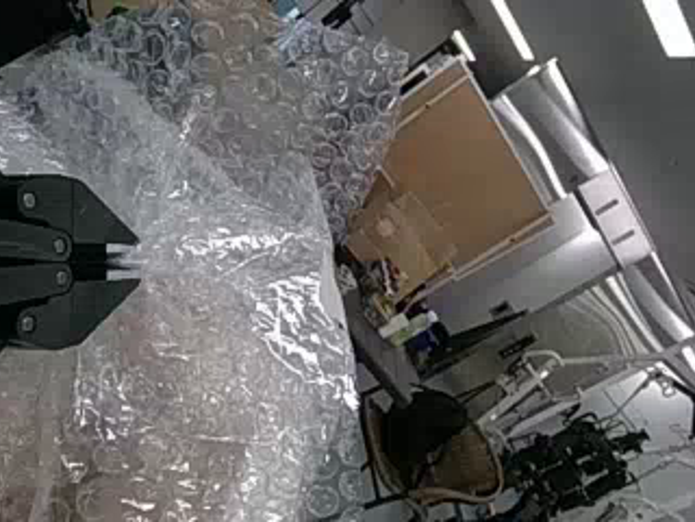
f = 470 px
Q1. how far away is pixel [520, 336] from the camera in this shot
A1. ~4.75 metres

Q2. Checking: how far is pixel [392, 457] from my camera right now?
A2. ~1.98 metres

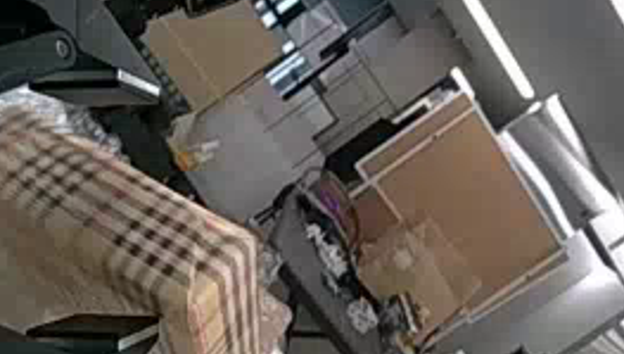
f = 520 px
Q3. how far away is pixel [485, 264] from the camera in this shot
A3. ~3.56 metres

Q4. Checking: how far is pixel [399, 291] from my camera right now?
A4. ~1.81 metres

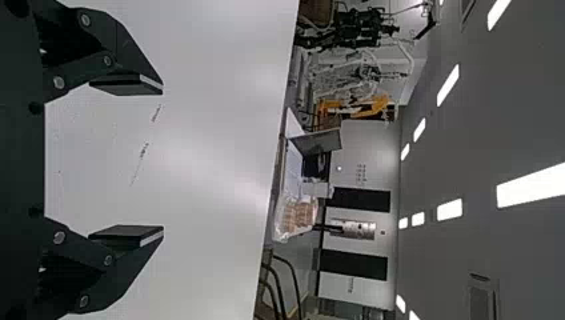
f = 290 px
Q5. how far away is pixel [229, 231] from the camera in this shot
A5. ~0.50 metres

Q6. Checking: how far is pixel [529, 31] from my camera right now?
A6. ~3.11 metres

